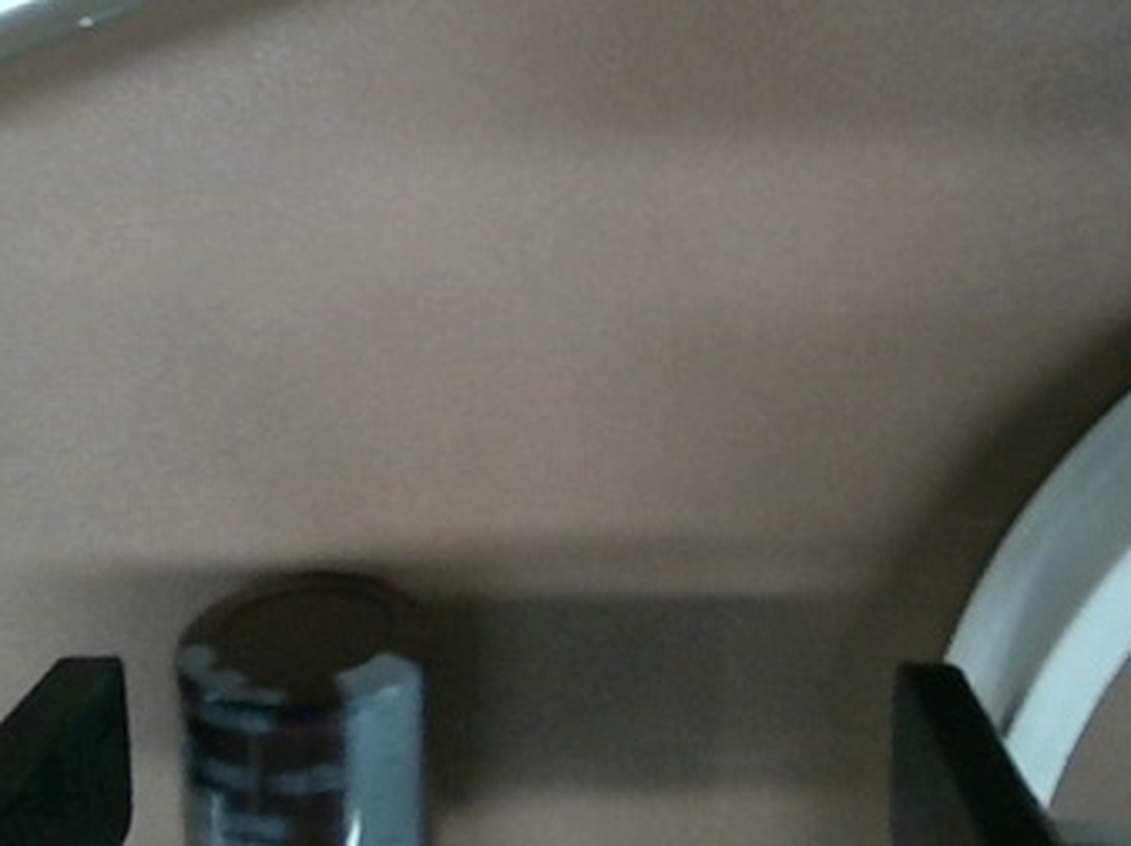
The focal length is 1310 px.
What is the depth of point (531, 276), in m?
0.154
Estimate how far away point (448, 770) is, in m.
0.170
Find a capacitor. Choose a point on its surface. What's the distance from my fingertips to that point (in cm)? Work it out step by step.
Where the fingertips would meet: pixel (509, 734), depth ≈ 16.4 cm
Capacitor: pixel (310, 820), depth ≈ 13.8 cm
Ahead = object depth − fingertip depth = 13.8 − 16.4 = -2.6 cm
Right of the fingertips ≈ -2.0 cm
Down from the fingertips ≈ 0.0 cm
Total distance = √(ahead² + right² + down²) = √((-2.6)² + (-2.0)² + 0.0²) = 3.3 cm
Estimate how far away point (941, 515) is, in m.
0.159
